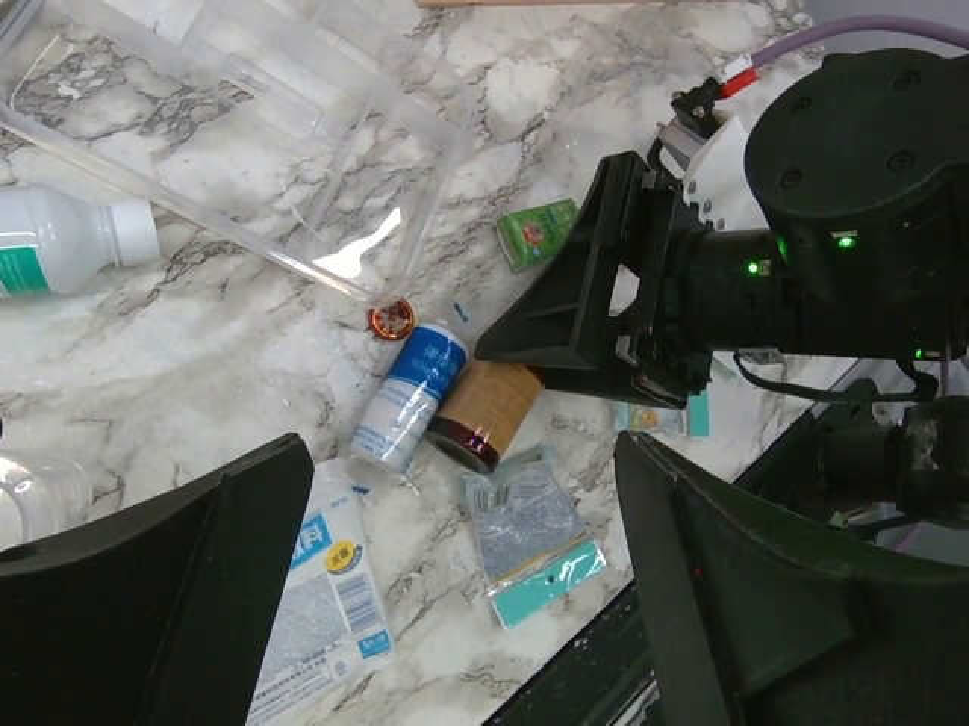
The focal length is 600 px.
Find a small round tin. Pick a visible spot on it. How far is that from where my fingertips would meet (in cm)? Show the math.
Where the fingertips would meet: at (461, 444), depth: about 14.9 cm
Small round tin: at (392, 318), depth: about 33.6 cm
Forward = object depth - fingertip depth = 33.6 - 14.9 = 18.7 cm
Right of the fingertips: about -4.8 cm
Down from the fingertips: about -4.8 cm
Distance = sqrt(forward^2 + right^2 + down^2) = sqrt(18.7^2 + (-4.8)^2 + (-4.8)^2) = 19.9 cm
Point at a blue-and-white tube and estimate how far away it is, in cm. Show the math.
Position in the image: (408, 394)
Edge pixels: (373, 460), (447, 332)
Size in pixels = sqrt((447 - 373)^2 + (460 - 332)^2) = 148 px
True size: about 7.9 cm
Depth = focal length * true size / size in pixels = 600 * 7.9 / 148 = 32.0 cm
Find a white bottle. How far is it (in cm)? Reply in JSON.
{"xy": [62, 242], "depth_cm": 23.7}
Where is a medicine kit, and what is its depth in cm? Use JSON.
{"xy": [302, 121], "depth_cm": 33.1}
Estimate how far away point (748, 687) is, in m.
0.078
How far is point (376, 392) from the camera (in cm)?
33.4
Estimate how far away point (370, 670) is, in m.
0.303
